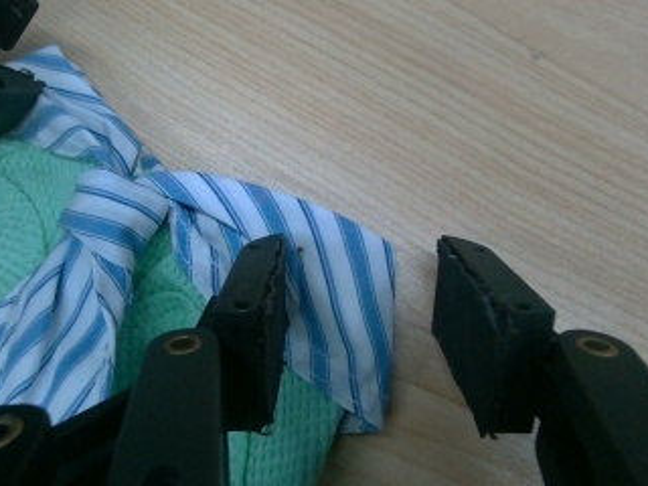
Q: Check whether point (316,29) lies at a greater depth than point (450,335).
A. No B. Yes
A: B.
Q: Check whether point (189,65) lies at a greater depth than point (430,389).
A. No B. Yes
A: B.
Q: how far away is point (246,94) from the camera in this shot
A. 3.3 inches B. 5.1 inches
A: B.
